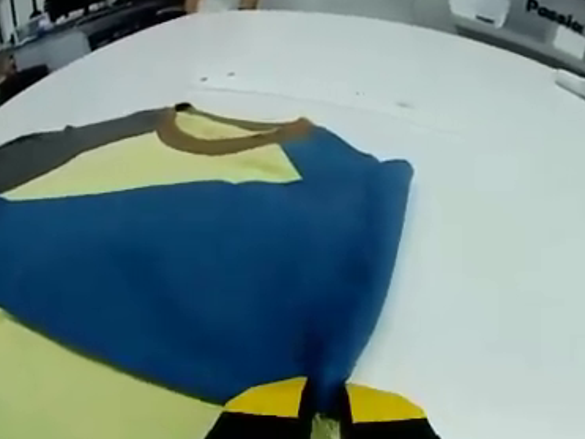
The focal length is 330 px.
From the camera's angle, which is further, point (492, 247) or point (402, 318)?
point (492, 247)

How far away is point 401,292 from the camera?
0.15m

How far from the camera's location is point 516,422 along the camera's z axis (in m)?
0.10

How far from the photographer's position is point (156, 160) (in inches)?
9.00

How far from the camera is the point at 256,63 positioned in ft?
1.31

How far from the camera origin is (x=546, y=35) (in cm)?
139.1

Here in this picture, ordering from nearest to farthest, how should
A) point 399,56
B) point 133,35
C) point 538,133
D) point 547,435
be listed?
1. point 547,435
2. point 538,133
3. point 399,56
4. point 133,35

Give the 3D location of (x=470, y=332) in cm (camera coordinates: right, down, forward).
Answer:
(8.0, 5.1, 12.9)

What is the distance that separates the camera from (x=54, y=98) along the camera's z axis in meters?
0.39

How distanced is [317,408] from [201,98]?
30.5cm

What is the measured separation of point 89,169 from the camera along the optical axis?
0.737 feet

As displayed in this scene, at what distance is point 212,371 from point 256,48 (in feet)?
1.56

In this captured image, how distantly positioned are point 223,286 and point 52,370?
9.6cm

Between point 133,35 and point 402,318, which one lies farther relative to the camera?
point 133,35

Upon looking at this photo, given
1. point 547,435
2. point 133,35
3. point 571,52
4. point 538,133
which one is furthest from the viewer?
point 571,52

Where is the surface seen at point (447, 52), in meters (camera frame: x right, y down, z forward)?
(0.273, -0.307, 0.505)

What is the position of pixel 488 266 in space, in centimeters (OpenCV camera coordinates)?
(10.5, 2.5, 15.7)

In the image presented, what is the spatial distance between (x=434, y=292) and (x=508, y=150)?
0.617 feet

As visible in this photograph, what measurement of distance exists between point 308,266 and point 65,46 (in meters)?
2.31

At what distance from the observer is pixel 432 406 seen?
4.20 inches

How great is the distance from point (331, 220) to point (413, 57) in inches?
16.22

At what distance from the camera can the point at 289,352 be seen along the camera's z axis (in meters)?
0.12

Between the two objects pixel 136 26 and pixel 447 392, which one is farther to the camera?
pixel 136 26
